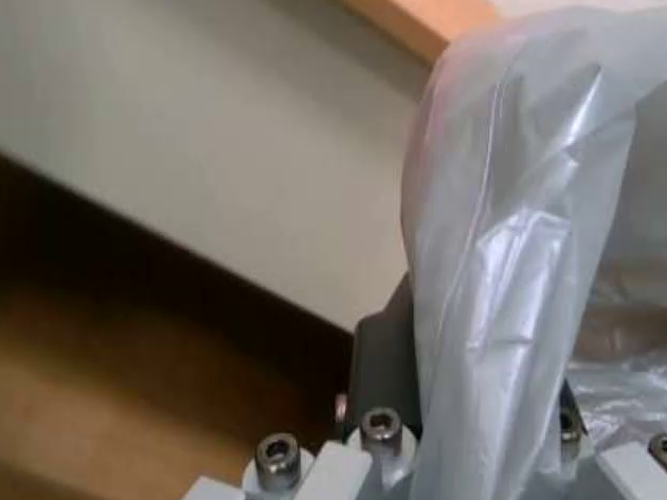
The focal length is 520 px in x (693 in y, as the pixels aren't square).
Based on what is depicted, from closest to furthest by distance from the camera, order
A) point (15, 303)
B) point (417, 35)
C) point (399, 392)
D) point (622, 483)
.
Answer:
1. point (622, 483)
2. point (399, 392)
3. point (417, 35)
4. point (15, 303)

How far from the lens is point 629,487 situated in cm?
7.6

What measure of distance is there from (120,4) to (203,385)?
0.347m

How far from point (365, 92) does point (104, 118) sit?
0.143 m

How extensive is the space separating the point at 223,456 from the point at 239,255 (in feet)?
0.795

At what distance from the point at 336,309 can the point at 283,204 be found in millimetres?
64

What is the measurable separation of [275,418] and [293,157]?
324 millimetres

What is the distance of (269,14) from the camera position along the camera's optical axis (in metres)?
0.271

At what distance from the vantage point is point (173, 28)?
0.278m

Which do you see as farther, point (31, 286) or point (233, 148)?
point (31, 286)

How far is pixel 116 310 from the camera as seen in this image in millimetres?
577

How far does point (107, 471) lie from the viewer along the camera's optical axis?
457mm

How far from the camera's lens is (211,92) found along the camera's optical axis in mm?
289

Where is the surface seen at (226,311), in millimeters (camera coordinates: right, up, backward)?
(-128, -57, -643)

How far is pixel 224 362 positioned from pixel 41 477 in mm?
198

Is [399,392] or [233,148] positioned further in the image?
[233,148]

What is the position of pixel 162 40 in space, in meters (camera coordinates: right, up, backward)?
(-0.086, 0.080, -0.281)

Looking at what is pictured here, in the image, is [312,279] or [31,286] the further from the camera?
[31,286]

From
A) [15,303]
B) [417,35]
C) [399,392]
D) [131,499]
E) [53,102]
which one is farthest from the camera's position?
[15,303]

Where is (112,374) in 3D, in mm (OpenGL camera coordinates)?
(-213, -92, -523)

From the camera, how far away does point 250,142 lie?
0.298m

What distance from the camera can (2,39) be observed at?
0.943 ft

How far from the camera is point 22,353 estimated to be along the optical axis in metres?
0.499
